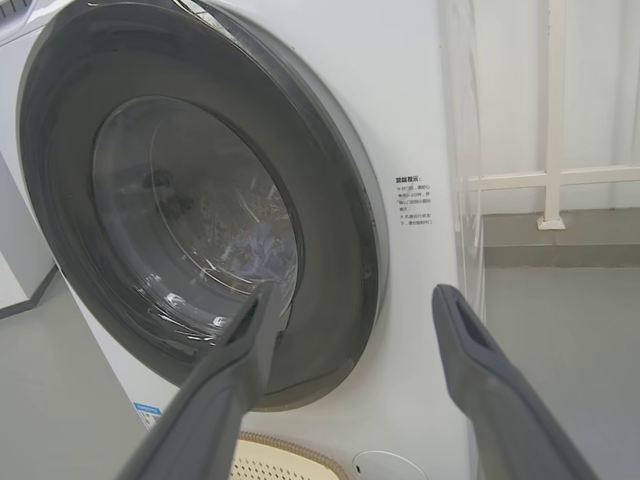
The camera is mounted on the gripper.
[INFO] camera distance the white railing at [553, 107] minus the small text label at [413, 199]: 0.554 metres
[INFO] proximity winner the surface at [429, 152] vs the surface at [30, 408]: The surface at [429, 152]
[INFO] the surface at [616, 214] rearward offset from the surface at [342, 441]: 0.507 metres
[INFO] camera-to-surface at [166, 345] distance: 0.507 metres
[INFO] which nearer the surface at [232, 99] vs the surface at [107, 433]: The surface at [232, 99]
